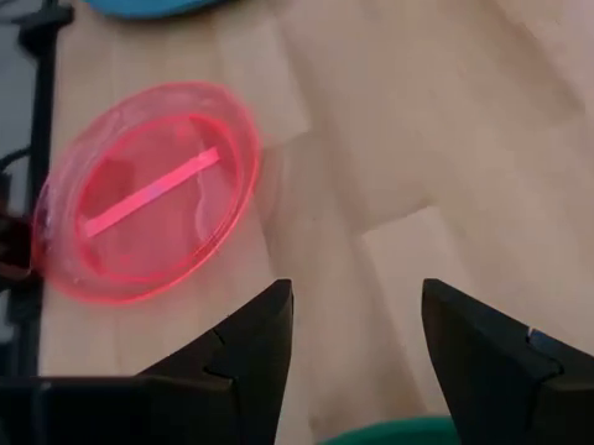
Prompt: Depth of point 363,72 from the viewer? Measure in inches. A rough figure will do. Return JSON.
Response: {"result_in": 10}

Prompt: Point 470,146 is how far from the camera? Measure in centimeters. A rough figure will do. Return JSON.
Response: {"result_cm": 21}

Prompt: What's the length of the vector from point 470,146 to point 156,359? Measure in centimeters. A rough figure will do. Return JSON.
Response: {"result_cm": 21}

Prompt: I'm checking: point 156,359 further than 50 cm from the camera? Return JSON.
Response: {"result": false}

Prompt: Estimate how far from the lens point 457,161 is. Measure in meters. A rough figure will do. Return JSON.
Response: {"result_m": 0.21}

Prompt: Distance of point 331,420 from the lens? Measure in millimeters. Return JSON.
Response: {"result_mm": 179}

